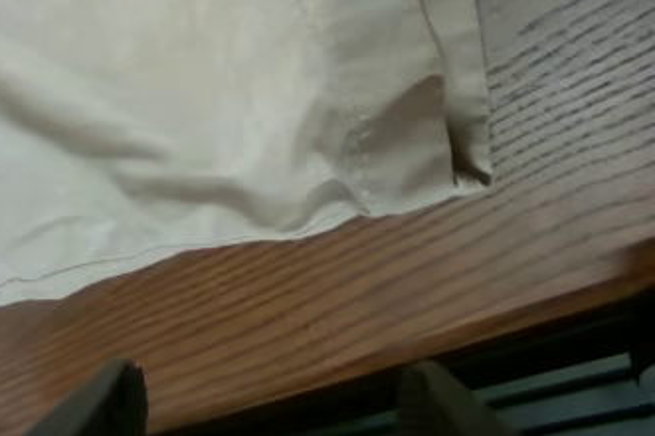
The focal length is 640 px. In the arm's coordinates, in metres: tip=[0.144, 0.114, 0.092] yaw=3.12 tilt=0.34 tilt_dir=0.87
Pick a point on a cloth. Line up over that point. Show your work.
Cloth: at (62, 38)
Going straight down, the gripper lands at: (354, 50)
Gap right in the picture ≈ -0.088 m
Gap up in the picture ≈ -0.008 m
Picture right, in the arm's axes = (cos(yaw), sin(yaw)) = (cos(3.12), sin(3.12)) = (-1.000, 0.022)
Picture up, in the arm's axes = (-sin(yaw), cos(yaw)) = (-0.022, -1.000)
Move = gap right × picture right + gap up × picture up = -0.088 × (-1.000, 0.022) + (-0.008) × (-0.022, -1.000) = (0.088, 0.006) m
Goal = tip + move = (0.144, 0.114) + (0.088, 0.006) = (0.232, 0.120) m
Distance to move = √(0.088² + 0.006²) = 0.088 m
Lined up already (within 0.02 m)? 0.088 ≥ 0.02, so no
